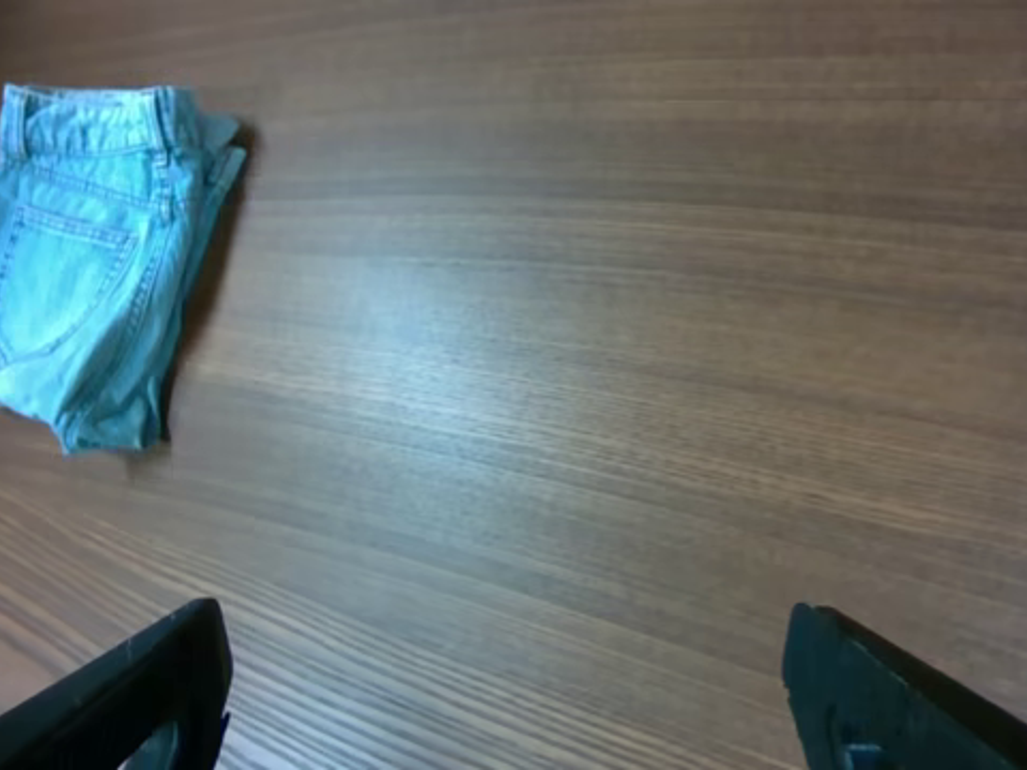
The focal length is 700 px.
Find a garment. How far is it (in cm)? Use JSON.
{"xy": [50, 345], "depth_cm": 50.0}
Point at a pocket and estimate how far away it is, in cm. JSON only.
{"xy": [65, 257], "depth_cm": 52.6}
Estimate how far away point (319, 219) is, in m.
0.489
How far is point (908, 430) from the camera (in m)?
0.330
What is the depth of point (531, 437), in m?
0.399
